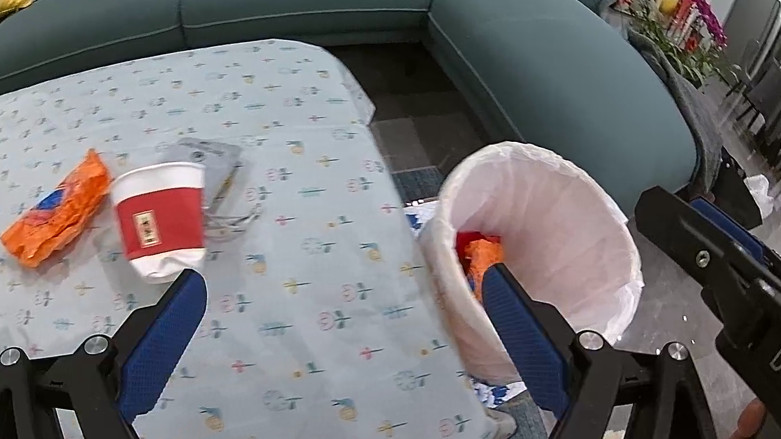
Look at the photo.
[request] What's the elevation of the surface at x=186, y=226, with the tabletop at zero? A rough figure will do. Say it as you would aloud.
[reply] forty-one millimetres
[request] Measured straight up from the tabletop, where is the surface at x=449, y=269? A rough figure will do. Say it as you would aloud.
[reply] twenty-eight millimetres
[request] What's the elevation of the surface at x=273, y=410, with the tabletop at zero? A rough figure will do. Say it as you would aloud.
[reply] zero millimetres
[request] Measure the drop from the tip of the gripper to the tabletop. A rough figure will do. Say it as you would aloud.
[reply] one hundred fifty-one millimetres
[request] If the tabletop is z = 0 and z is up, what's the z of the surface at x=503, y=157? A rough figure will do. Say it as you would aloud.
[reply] twenty-one millimetres
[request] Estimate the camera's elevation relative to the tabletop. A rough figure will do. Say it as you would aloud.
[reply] two hundred seventy-three millimetres
